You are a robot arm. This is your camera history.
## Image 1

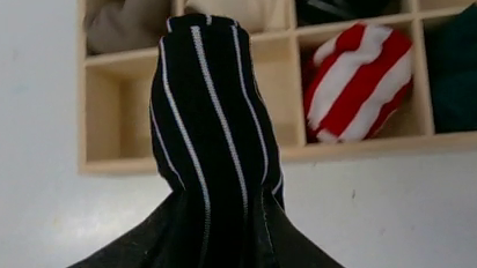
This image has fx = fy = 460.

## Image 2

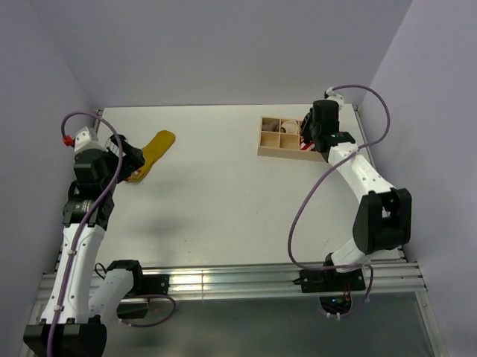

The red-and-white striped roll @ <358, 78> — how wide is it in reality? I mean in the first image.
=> 2.6in
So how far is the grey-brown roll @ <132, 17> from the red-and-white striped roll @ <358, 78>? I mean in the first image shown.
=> 6.4in
